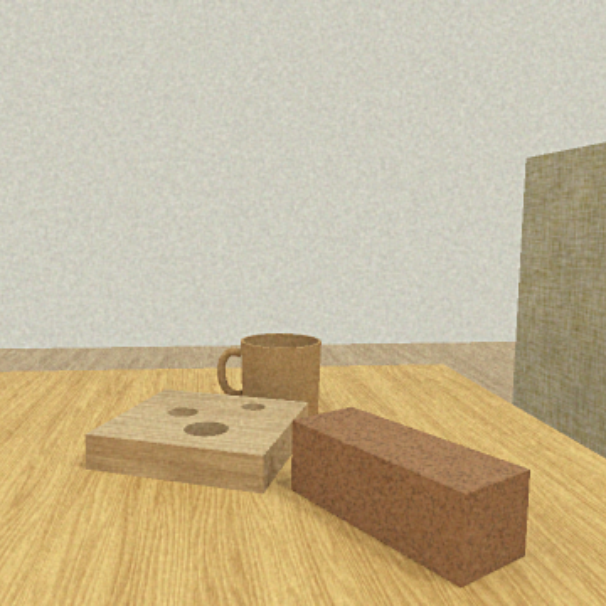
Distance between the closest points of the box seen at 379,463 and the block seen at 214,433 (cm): 2.1
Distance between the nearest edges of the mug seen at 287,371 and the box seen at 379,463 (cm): 14.5
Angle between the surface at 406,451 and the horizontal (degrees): 0
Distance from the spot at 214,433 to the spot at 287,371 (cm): 12.6
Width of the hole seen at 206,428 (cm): 4.2
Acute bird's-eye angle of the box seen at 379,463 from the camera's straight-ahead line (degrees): 38
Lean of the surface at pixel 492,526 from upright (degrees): 0
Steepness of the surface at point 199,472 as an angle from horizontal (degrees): 90
